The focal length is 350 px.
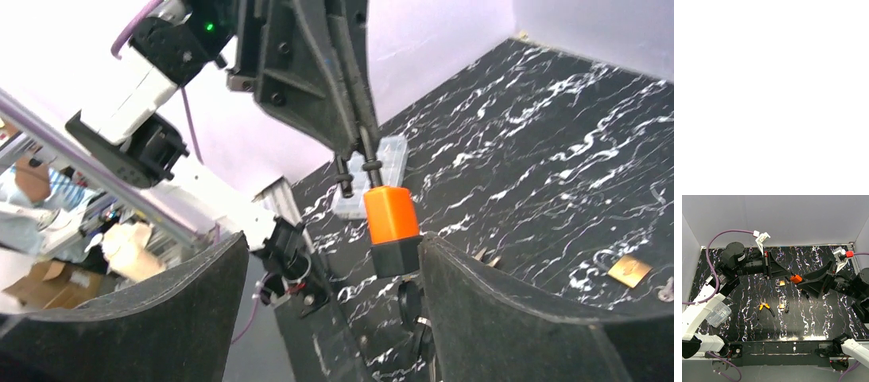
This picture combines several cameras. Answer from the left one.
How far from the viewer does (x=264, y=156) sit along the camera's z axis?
2.925ft

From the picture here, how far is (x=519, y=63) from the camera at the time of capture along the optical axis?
0.810m

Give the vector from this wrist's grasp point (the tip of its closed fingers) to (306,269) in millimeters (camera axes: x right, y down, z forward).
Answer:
(-50, 126, 513)

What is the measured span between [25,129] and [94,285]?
2.113 m

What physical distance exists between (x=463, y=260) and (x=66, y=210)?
1.579 metres

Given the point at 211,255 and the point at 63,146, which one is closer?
the point at 211,255

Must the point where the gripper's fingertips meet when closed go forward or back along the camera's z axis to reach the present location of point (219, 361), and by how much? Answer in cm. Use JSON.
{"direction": "back", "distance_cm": 3.7}

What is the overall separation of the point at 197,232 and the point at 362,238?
464mm

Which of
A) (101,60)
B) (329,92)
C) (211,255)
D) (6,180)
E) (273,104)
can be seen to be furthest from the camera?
(6,180)

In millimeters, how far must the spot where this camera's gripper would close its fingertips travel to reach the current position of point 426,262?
46

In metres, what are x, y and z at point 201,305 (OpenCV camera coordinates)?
(-0.038, 0.031, 0.097)

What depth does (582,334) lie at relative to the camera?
50 millimetres

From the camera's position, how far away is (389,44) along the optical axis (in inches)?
32.60

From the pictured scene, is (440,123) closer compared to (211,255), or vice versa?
(211,255)

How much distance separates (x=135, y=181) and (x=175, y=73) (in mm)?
223

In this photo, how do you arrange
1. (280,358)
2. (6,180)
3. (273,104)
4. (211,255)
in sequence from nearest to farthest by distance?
(211,255)
(273,104)
(280,358)
(6,180)

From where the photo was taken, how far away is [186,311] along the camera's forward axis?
87 millimetres

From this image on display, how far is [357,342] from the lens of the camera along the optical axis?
0.560 meters

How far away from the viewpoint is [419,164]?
0.749 metres

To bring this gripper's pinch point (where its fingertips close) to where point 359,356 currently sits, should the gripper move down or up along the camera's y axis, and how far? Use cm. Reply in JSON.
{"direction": "down", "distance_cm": 23.9}

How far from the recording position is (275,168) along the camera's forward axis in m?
0.922

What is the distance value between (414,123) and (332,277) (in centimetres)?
42.8

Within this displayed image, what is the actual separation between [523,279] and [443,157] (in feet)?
1.007

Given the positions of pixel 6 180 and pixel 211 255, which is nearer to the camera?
pixel 211 255

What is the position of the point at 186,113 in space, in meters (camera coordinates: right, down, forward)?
(-0.334, -0.177, 0.759)

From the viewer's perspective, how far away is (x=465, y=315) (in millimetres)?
95

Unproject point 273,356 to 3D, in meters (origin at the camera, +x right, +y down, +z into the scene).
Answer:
(-0.114, 0.288, 0.612)
